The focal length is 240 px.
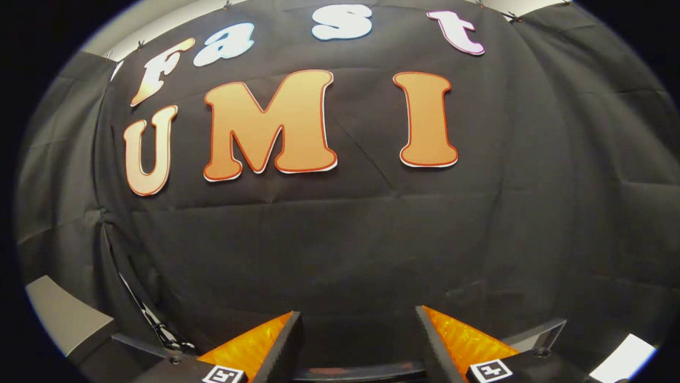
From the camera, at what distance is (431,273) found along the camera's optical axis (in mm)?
614

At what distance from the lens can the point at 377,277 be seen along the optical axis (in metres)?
0.63

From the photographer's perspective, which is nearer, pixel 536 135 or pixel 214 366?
pixel 214 366

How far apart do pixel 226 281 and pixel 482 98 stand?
1.07 m

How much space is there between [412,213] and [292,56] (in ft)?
2.17

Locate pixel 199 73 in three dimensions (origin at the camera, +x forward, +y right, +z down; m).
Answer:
(0.650, -0.513, -0.513)

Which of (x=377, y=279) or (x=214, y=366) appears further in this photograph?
(x=377, y=279)

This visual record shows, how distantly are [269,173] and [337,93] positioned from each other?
318 mm

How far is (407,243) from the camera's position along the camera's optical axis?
24.54 inches

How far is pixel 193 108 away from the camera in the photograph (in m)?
0.65

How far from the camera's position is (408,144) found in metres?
0.62

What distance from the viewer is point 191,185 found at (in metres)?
0.67

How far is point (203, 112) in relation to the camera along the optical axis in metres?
0.65

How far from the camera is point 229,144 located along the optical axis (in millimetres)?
649

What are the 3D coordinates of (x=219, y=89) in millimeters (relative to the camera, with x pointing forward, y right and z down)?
(643, -393, -395)

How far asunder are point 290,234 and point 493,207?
60.4 centimetres

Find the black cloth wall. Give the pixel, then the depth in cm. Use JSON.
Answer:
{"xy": [351, 241], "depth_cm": 63.7}

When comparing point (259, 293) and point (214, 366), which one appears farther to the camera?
point (259, 293)
